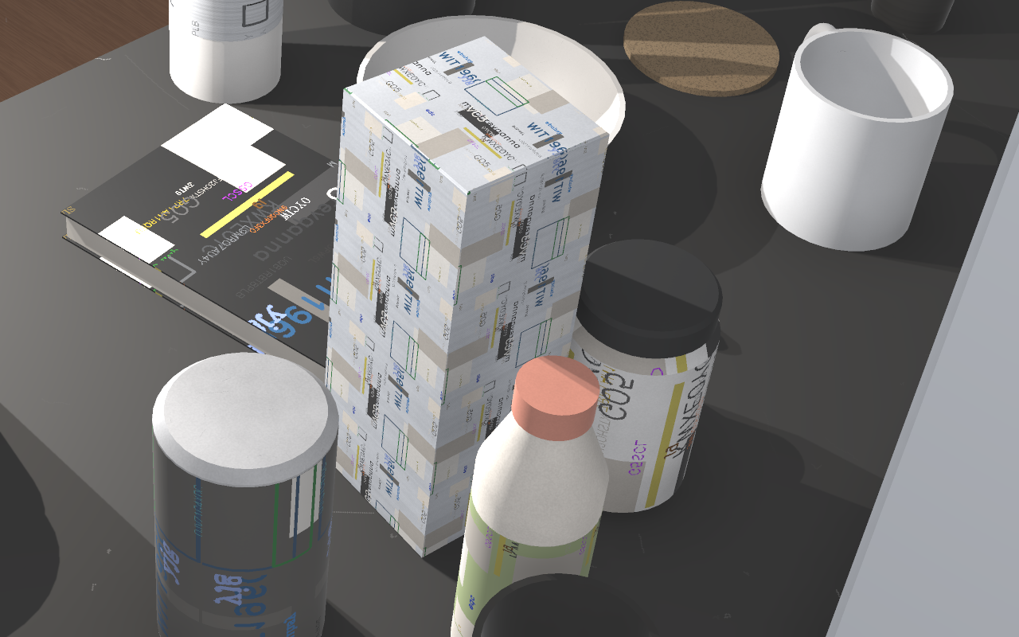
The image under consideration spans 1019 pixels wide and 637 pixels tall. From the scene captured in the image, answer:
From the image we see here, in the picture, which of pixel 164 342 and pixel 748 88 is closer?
pixel 164 342

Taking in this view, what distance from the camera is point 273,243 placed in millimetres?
885

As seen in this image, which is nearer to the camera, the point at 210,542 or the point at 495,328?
the point at 210,542

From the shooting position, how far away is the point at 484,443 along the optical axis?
2.238 ft

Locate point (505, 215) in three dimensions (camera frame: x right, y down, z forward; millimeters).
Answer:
(-2, -37, 665)

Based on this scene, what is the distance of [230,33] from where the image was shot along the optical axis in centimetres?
96.0

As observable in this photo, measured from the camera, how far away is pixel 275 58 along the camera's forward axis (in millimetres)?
992

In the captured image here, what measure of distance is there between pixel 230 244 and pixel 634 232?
0.686 ft

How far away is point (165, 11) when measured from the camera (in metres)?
2.175

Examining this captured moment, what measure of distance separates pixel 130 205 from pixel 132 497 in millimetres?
174

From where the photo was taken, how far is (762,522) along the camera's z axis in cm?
81.0

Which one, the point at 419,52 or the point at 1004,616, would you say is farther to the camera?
the point at 419,52

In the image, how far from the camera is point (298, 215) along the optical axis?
0.903 metres

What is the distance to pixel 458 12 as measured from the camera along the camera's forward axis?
3.482 ft

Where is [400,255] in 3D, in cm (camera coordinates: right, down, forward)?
(-4.1, -2.4, 69.3)

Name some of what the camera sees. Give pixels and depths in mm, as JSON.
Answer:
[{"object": "box", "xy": [450, 270], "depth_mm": 669}, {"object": "bottle", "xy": [533, 488], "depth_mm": 659}]

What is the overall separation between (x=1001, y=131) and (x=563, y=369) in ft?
1.607

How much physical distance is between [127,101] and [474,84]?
349 mm
